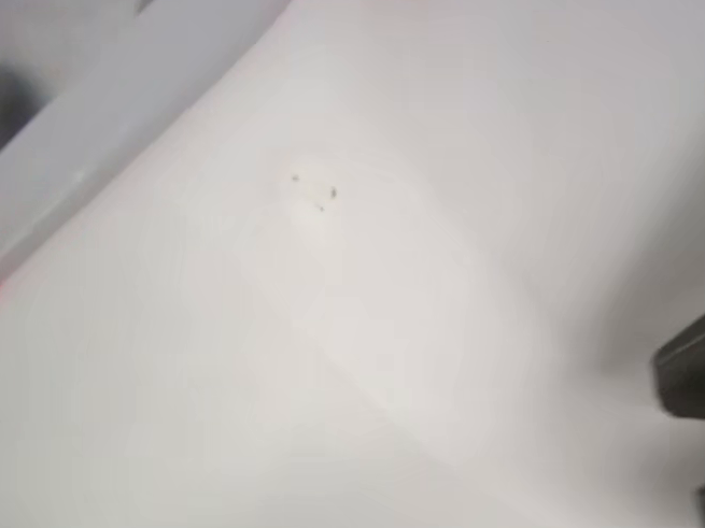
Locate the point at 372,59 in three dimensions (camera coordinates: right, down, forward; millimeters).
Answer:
(5, -38, 162)

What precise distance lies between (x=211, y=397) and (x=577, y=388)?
0.07 meters

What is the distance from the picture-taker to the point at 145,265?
0.465 feet

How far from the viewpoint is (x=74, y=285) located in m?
0.14

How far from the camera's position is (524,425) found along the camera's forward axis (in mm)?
141

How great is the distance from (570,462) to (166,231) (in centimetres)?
8.9

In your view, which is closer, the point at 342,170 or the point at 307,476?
the point at 307,476

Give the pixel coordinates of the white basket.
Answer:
[97,126]

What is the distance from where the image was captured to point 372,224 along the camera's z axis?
0.15 meters

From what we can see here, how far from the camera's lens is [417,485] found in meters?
0.14

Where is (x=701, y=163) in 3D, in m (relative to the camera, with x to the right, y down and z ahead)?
(0.075, -0.019, 0.156)

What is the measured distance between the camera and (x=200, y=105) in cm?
15.4

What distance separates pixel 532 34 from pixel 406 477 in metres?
0.09

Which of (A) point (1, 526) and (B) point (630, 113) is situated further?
(B) point (630, 113)

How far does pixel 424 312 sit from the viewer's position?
0.484 ft

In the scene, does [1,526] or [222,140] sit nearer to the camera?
[1,526]

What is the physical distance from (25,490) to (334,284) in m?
0.07

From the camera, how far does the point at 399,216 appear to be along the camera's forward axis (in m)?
0.15
